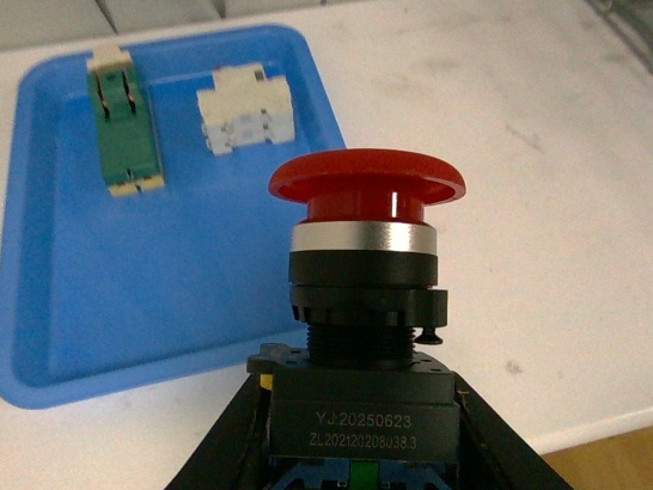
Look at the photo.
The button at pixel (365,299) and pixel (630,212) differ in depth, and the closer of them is the button at pixel (365,299).
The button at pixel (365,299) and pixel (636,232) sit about 39.9 cm from each other.
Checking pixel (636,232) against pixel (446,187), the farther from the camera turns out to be pixel (636,232).
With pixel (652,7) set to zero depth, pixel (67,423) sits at -22.5 cm.
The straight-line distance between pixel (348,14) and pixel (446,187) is 50.3 cm.
